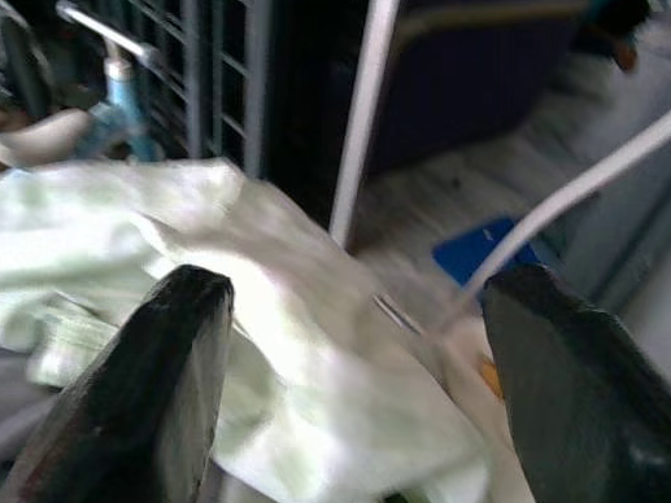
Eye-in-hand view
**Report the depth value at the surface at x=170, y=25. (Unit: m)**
roughly 1.103 m

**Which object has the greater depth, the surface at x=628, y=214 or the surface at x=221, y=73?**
the surface at x=221, y=73

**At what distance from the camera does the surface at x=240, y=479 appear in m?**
roughly 0.154 m

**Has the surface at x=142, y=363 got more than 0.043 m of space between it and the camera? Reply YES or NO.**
YES

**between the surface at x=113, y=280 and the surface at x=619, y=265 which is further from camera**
the surface at x=619, y=265

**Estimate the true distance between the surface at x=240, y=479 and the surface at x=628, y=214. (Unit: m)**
roughly 0.541 m

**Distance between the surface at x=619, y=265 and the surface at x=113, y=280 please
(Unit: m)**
roughly 0.571 m

